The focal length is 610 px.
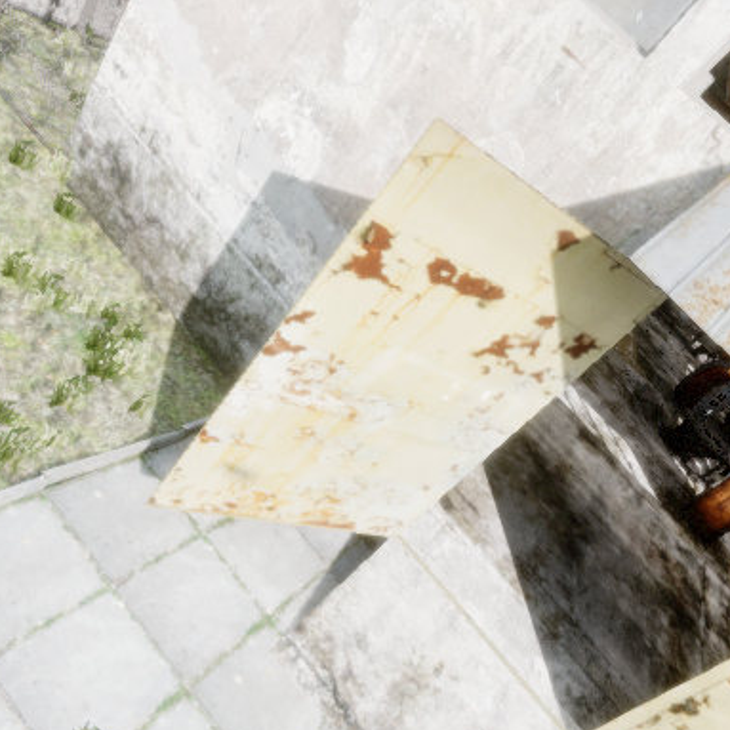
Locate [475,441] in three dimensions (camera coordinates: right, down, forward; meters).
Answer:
(1.08, 0.73, 5.79)

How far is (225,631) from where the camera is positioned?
5312 mm

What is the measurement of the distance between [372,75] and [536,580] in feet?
20.9

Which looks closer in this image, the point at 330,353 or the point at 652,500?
the point at 330,353

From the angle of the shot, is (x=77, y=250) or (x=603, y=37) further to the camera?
(x=77, y=250)

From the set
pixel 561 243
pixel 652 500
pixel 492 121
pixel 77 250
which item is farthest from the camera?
pixel 652 500

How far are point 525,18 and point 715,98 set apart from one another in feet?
67.5

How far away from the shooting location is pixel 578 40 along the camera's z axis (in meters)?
5.02

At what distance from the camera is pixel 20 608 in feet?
14.8

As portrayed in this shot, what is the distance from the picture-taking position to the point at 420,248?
397 cm

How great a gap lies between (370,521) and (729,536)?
11752mm

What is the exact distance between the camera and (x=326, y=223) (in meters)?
6.54

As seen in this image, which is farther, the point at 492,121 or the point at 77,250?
the point at 77,250

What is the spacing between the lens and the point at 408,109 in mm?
5860

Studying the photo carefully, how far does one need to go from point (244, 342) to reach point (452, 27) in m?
4.02

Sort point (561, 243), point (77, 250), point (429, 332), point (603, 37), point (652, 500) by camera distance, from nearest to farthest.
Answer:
point (561, 243) → point (429, 332) → point (603, 37) → point (77, 250) → point (652, 500)

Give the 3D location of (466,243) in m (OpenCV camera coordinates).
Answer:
(0.68, -0.81, 4.03)

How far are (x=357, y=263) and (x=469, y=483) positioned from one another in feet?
17.8

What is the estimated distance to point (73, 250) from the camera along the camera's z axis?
25.0 feet

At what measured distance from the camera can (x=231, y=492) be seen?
17.6 feet

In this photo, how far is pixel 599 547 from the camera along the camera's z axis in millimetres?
9602

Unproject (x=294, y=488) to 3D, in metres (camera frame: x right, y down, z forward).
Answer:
(-0.63, 1.13, 5.58)

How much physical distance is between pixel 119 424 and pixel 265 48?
4152 millimetres
